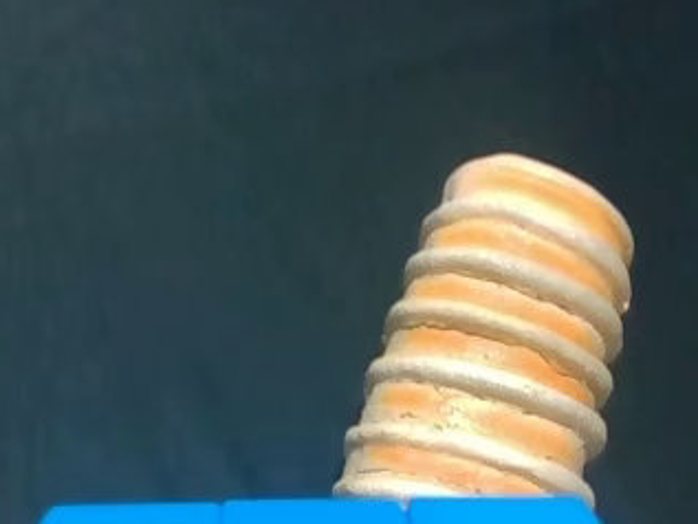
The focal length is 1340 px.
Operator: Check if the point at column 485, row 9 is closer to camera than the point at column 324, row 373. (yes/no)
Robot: no
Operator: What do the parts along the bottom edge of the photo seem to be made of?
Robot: They look like smooth plastic, though the photo alone can't confirm it.
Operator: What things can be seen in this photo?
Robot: A ridged roll-shaped object, a dark surface and blue gripper parts
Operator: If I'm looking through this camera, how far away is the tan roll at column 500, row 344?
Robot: 34.6cm
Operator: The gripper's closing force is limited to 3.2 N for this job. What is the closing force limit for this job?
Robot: 3.2 N
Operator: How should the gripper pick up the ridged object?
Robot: Gently, across its sides
